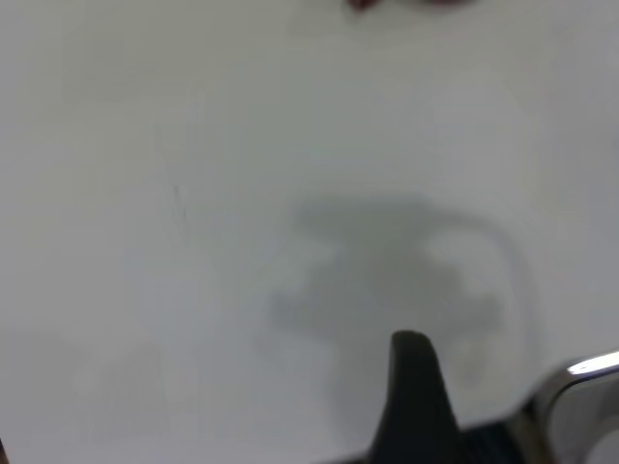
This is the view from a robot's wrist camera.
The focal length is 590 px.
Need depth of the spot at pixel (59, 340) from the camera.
19.8 inches.
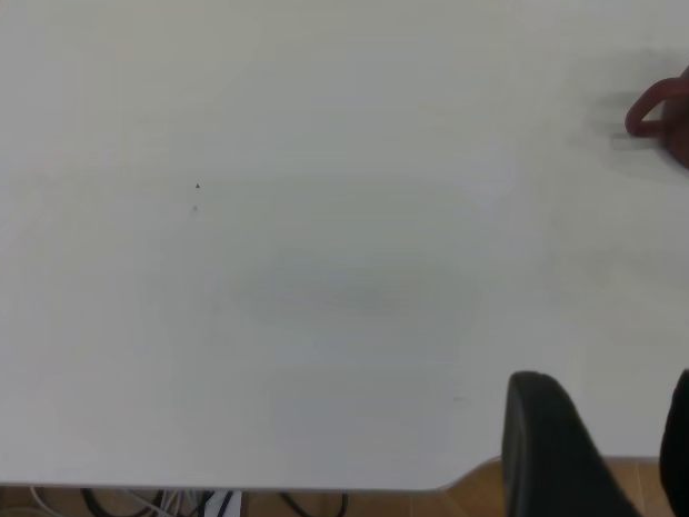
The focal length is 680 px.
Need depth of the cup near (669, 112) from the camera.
21.0 inches.
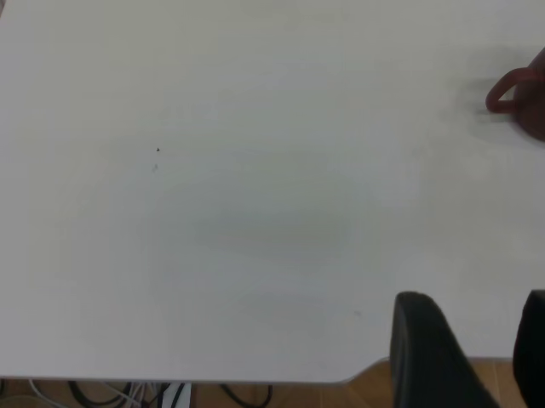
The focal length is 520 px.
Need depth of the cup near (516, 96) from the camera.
21.5 inches.
